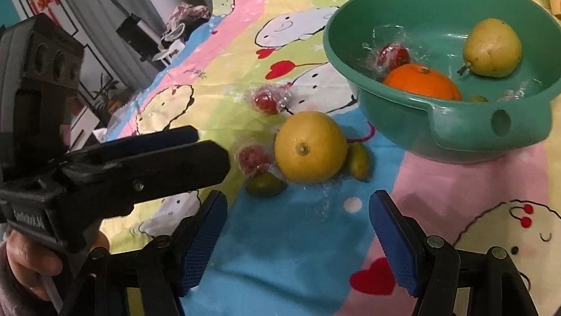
In a mirrored copy of this image, which would be further right, the red fruit at [255, 159] or the pear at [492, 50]?
1) the red fruit 2) the pear
Answer: 1)
Which horizontal direction in the image must a gripper holding the pear go to deliver it to the red fruit at [255, 159], left or right?
1) right 2) left
Answer: 2)
To get the green bowl at [437, 11] centred in the shot as soon as possible, should the camera turn left or right?
1) left 2) right
Answer: 2)
